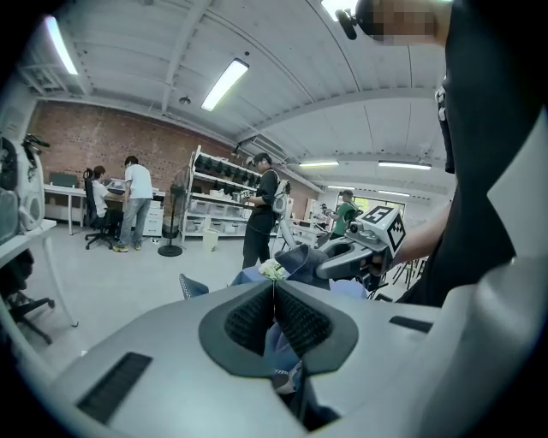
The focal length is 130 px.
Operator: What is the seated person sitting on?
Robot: An office chair
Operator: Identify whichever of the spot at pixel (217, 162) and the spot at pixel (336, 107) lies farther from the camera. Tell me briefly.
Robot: The spot at pixel (217, 162) is deeper.
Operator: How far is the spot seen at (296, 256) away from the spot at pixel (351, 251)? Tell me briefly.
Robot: 0.1 meters
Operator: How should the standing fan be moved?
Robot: Hold it upright by its pole
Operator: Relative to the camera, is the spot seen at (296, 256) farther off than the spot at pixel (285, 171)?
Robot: Nope.
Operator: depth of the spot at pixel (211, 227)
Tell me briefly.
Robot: Maybe 2.9 meters.
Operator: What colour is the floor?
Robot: Light grey or white
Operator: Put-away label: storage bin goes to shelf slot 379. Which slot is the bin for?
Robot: Shelf slot 379
